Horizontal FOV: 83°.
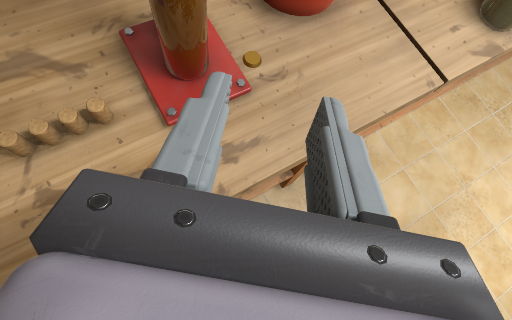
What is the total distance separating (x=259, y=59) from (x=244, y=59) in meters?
0.024

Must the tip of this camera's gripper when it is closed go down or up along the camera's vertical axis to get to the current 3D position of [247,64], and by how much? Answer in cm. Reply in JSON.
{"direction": "up", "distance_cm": 12.7}

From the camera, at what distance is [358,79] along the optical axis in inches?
19.37

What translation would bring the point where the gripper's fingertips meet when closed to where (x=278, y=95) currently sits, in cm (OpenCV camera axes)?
(2.8, -7.6, 31.1)

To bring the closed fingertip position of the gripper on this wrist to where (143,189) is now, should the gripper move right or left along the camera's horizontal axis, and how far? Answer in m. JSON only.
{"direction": "left", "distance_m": 0.033}

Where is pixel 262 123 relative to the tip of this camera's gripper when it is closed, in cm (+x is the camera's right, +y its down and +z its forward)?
(0.2, -2.9, 29.1)

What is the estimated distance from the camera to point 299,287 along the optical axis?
0.056 m

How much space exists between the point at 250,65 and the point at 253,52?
0.080ft

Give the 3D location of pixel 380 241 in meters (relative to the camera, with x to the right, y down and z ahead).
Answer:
(0.029, 0.019, 0.068)

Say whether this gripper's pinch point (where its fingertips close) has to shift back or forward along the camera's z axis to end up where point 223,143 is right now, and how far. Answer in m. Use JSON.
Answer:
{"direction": "forward", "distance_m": 0.272}

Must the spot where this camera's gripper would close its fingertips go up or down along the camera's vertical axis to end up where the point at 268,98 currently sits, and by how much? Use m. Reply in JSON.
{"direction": "up", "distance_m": 0.070}

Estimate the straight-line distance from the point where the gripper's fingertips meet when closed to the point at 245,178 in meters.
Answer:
0.266

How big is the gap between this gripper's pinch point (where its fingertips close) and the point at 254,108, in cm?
30.2

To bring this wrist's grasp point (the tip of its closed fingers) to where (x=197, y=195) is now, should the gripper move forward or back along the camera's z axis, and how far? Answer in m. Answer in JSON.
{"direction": "back", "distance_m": 0.084}

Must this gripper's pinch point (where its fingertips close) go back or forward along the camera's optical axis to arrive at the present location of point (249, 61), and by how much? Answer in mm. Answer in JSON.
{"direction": "forward", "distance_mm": 317}

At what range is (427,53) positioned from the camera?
53.1 centimetres

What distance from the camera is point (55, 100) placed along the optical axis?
412 mm

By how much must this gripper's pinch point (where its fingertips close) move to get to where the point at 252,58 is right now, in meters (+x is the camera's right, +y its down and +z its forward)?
(-0.014, -0.138, 0.319)

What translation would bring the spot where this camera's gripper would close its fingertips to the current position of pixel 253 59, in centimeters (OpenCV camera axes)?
(-1.2, -13.6, 31.9)

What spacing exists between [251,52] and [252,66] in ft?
0.080
